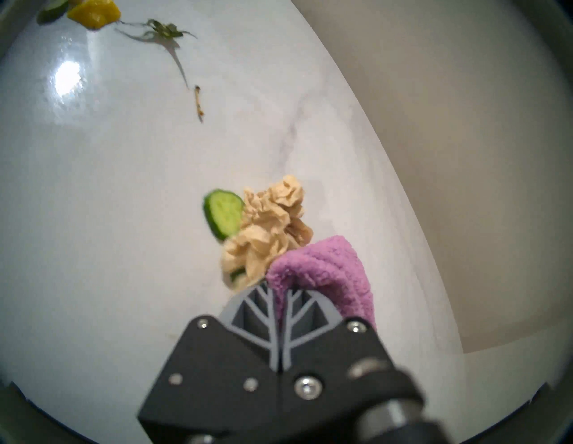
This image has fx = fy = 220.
Seen from the camera, the cucumber slice at <223, 213> lies at a depth of 11.8 centimetres.
The image puts the purple fluffy cloth at <326, 269> at a depth of 10.4 centimetres.
For the crumpled beige scrap at <269, 229> versus the spot at pixel <305, 201>, the deeper object is the spot at pixel <305, 201>.
Depth-wise, of the spot at pixel <375, 245> and the spot at pixel <315, 35>, the nearer is the spot at pixel <375, 245>.
The purple fluffy cloth at <326, 269> and the crumpled beige scrap at <269, 229> are 3.7 centimetres apart.
Of the spot at pixel <343, 78> and the spot at pixel <346, 296>, the camera is closer to the spot at pixel <346, 296>.
Looking at the spot at pixel <217, 180> and the spot at pixel <333, 37>, the camera sits closer to the spot at pixel <217, 180>.
